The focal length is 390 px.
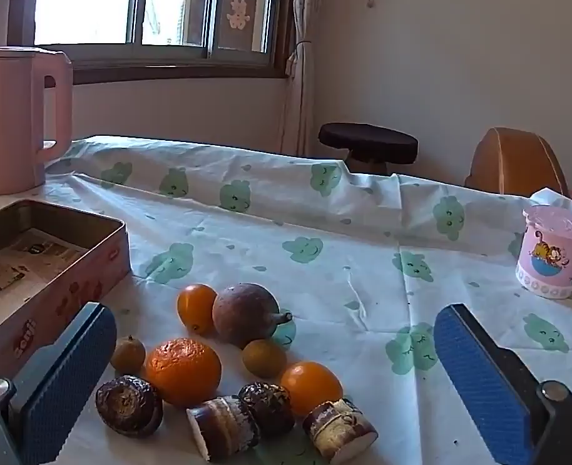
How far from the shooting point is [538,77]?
6.207ft

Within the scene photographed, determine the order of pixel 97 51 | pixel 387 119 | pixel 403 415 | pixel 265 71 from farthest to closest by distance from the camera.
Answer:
1. pixel 387 119
2. pixel 265 71
3. pixel 97 51
4. pixel 403 415

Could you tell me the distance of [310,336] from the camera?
0.30 m

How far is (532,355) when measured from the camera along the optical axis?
0.28 m

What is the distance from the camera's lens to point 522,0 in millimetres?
1752

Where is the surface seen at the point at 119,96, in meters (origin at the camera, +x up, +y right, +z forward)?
(0.537, -0.667, 1.367)

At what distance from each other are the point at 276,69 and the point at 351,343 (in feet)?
7.59

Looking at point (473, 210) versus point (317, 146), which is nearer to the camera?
point (473, 210)

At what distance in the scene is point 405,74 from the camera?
2308 millimetres

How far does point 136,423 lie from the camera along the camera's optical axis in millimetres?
181

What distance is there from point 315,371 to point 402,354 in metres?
0.09

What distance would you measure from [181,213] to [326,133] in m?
1.80

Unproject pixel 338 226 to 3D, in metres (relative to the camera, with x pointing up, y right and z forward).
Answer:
(0.007, 0.066, 0.480)

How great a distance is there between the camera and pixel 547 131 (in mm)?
1976

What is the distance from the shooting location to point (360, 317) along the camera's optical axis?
323 millimetres

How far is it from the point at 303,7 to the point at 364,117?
85.8 centimetres

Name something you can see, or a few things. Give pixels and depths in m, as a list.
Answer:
- big mandarin (184, 372): 0.207 m
- smaller orange (196, 307): 0.277 m
- dark shrivelled fruit (129, 406): 0.186 m
- clothed table (333, 203): 0.492 m

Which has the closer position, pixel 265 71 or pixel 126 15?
pixel 126 15
